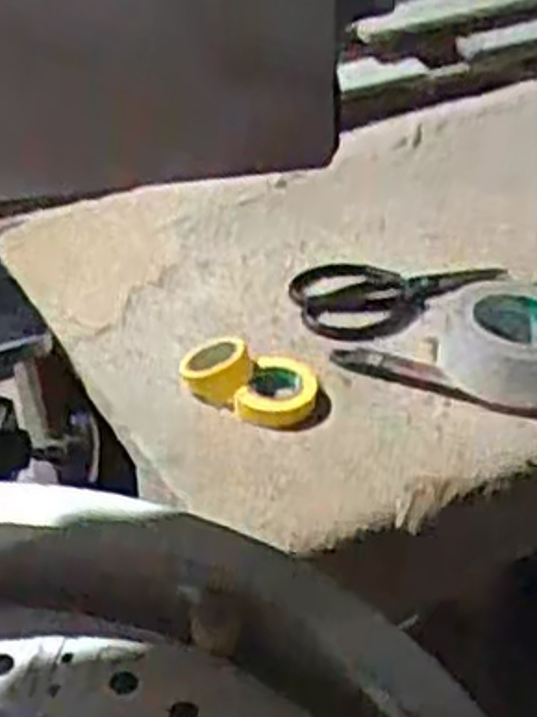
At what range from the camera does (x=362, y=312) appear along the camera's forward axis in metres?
1.028

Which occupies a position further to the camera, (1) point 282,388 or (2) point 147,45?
(1) point 282,388

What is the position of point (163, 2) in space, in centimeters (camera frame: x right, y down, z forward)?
(-4.1, -13.8, 48.2)

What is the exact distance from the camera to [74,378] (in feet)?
3.113

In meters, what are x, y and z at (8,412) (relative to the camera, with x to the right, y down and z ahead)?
(-0.210, 0.044, 0.940)

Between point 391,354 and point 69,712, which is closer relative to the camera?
point 69,712

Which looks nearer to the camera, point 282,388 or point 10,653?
point 10,653

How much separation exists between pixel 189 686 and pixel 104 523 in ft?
0.372

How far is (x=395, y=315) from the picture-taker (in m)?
1.036

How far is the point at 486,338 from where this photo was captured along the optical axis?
3.016 ft

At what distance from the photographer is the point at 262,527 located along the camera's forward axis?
2.714 ft

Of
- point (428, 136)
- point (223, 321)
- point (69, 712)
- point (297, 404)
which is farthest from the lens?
point (428, 136)

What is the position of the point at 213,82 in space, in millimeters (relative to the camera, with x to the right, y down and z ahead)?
(-23, -116, 521)

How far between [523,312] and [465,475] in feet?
0.586

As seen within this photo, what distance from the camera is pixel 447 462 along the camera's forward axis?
88.0 cm

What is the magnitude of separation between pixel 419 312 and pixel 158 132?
52.9 centimetres

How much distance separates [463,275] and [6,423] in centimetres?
43.1

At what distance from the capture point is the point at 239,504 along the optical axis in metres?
0.838

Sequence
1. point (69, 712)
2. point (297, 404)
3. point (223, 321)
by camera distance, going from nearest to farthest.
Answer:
point (69, 712) < point (297, 404) < point (223, 321)

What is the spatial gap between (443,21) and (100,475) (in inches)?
86.15

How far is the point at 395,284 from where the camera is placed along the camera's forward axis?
106.5 centimetres

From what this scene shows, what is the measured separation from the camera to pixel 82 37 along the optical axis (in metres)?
0.510

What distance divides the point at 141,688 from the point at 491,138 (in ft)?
3.058
